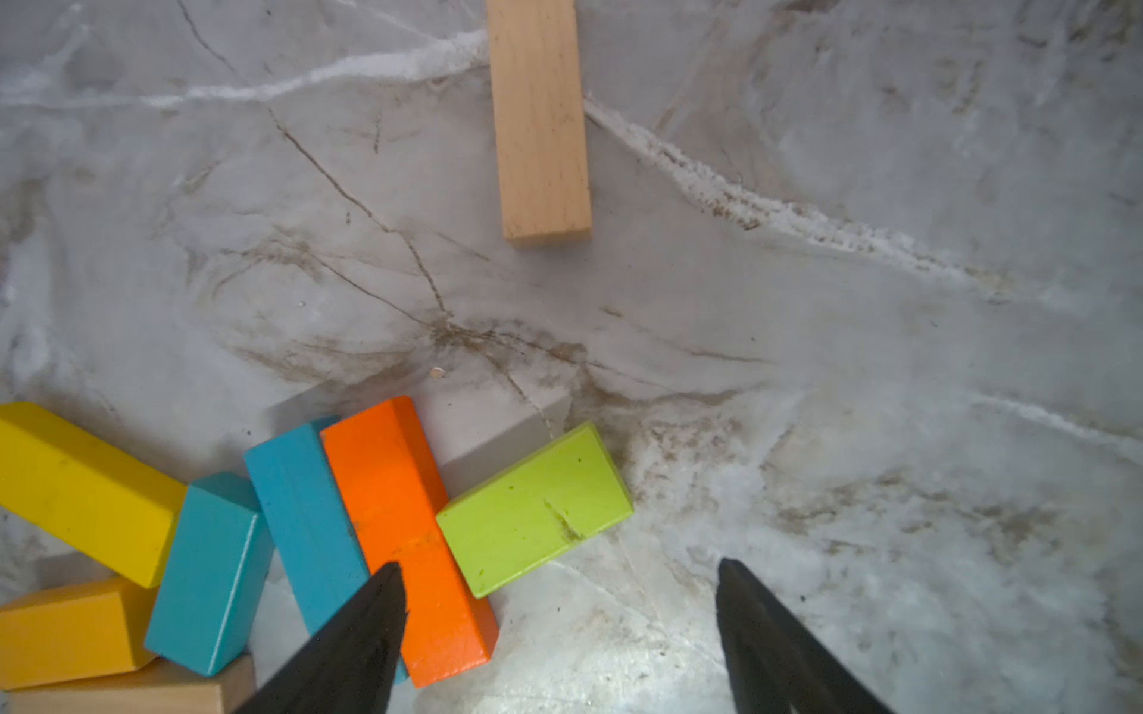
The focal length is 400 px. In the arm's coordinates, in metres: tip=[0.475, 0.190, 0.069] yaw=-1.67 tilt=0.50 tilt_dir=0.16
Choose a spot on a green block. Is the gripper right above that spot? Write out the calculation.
Green block: at (557, 499)
Going straight down, the gripper lands at: (580, 525)
Error right in the image ≈ -0.007 m
Error up in the image ≈ 0.007 m
Image right, in the arm's axes = (cos(yaw), sin(yaw)) = (cos(-1.67), sin(-1.67)) = (-0.099, -0.995)
Image up, in the arm's axes = (-sin(yaw), cos(yaw)) = (0.995, -0.099)
Move = error right × image right + error up × image up = -0.007 × (-0.099, -0.995) + 0.007 × (0.995, -0.099) = (0.008, 0.006) m
New position = tip + move = (0.475, 0.190) + (0.008, 0.006) = (0.483, 0.196) m
Distance to move = √(0.008² + 0.006²) = 0.010 m
Lined up (within 0.02 m)? 0.010 < 0.02, so yes
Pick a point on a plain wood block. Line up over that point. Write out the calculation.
Plain wood block: at (533, 43)
Going straight down, the gripper lands at: (580, 525)
Error right in the image ≈ -0.015 m
Error up in the image ≈ 0.145 m
Image right, in the arm's axes = (cos(yaw), sin(yaw)) = (cos(-1.67), sin(-1.67)) = (-0.099, -0.995)
Image up, in the arm's axes = (-sin(yaw), cos(yaw)) = (0.995, -0.099)
Move = error right × image right + error up × image up = -0.015 × (-0.099, -0.995) + 0.145 × (0.995, -0.099) = (0.146, 0.001) m
New position = tip + move = (0.475, 0.190) + (0.146, 0.001) = (0.621, 0.191) m
Distance to move = √(0.146² + 0.001²) = 0.146 m
Lined up already (within 0.02 m)? 0.146 ≥ 0.02, so no
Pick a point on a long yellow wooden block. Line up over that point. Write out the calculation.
Long yellow wooden block: at (128, 499)
Going straight down, the gripper lands at: (580, 525)
Error right in the image ≈ -0.164 m
Error up in the image ≈ 0.002 m
Image right, in the arm's axes = (cos(yaw), sin(yaw)) = (cos(-1.67), sin(-1.67)) = (-0.099, -0.995)
Image up, in the arm's axes = (-sin(yaw), cos(yaw)) = (0.995, -0.099)
Move = error right × image right + error up × image up = -0.164 × (-0.099, -0.995) + 0.002 × (0.995, -0.099) = (0.018, 0.163) m
New position = tip + move = (0.475, 0.190) + (0.018, 0.163) = (0.493, 0.353) m
Distance to move = √(0.018² + 0.163²) = 0.164 m
Lined up already (within 0.02 m)? 0.164 ≥ 0.02, so no
